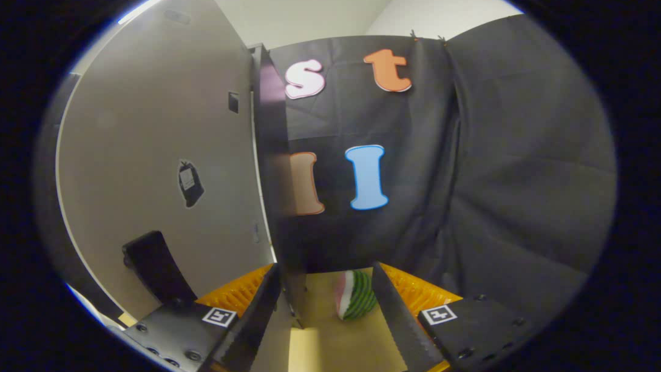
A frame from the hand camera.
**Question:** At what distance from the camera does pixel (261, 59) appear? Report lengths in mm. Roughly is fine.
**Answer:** Somewhere near 324 millimeters.

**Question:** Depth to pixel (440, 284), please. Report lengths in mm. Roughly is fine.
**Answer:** Around 861 millimeters.

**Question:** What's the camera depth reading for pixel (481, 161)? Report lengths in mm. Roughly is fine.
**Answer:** It's about 581 millimeters away.

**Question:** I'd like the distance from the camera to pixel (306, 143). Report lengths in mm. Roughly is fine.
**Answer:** Roughly 789 millimeters from the viewpoint.

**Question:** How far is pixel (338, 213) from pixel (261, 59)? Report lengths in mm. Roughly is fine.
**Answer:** That's roughly 702 millimeters.

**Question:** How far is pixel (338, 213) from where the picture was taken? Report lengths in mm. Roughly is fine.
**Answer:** That's 837 millimeters.

